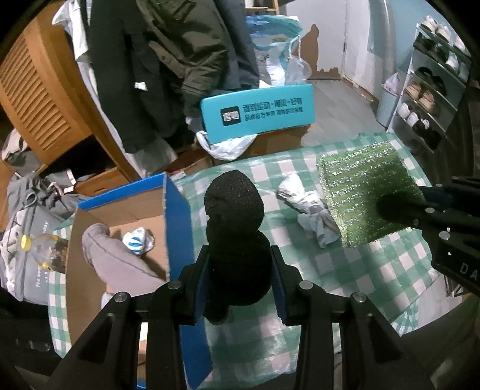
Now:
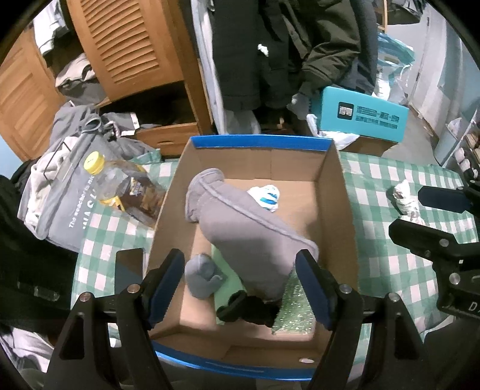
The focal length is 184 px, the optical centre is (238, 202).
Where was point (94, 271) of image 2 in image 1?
[60, 318]
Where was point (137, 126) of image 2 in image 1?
[74, 181]
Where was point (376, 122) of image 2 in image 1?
[272, 113]
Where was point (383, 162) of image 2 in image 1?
[270, 159]
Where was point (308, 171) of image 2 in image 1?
hidden
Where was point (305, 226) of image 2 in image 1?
hidden
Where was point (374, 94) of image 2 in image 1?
[265, 85]
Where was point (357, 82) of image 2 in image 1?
[241, 80]
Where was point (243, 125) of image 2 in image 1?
[157, 157]
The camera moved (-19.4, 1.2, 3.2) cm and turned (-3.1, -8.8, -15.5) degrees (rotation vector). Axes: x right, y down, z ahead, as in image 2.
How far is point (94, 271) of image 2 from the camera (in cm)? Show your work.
In image 1: (60, 318)
Lens distortion: too large to triangulate
Depth by eye ≈ 29.4 cm
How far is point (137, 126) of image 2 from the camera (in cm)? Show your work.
In image 1: (74, 181)
Lens distortion: too large to triangulate
Depth by eye ≈ 75.1 cm
